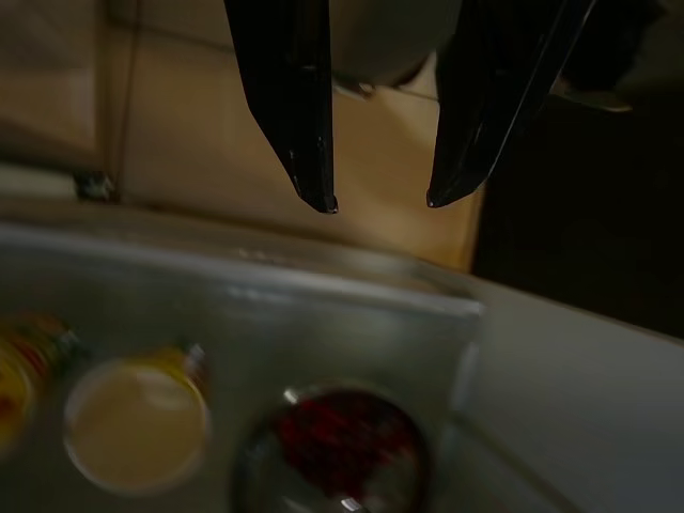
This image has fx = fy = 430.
Q1. Is it the case that point x=261, y=89 lies farther from the camera than point x=320, y=202?
A1. no

Q2. What's the camera's distance to point x=341, y=304 (metres)? Digits only.
A2. 0.368

Q3. is point x=301, y=42 closer than 0.044 meters to the camera
A3. no

Q4. Compute the depth of point x=305, y=127 in camera coordinates. (Unit: metres) Digits only.
A4. 0.077

Q5. How far are point x=305, y=127 and point x=341, y=304 from each other (metres)? Digits only.
A5. 0.297

Q6. Report the point-to-point distance between point x=301, y=42 and point x=304, y=108. (Unit: metres) Digits only.
A6. 0.011

Q7. the depth at point x=278, y=149 (metres)? Digits only.
A7. 0.082

